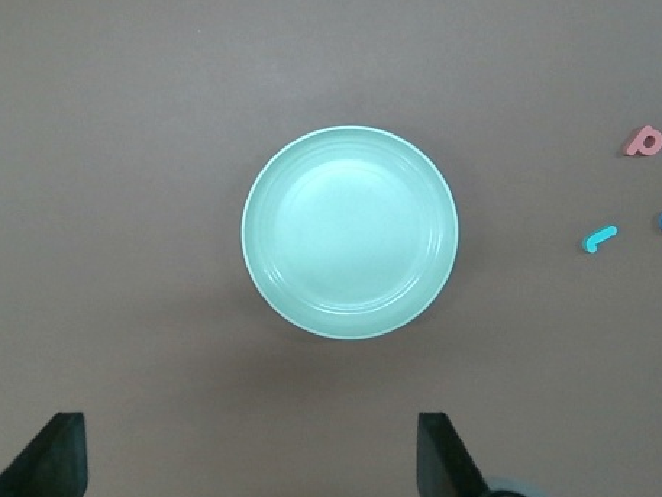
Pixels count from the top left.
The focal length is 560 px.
Q1. Does the green plate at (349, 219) appear on the left or right relative to the tool tip?
A1. right

Q2. How far does the green plate lie from the point of view of this shot?
A2. 53.2 cm

Q3. Up or down, in the image from the gripper's camera, to point the fingers at the green plate?
A3. up

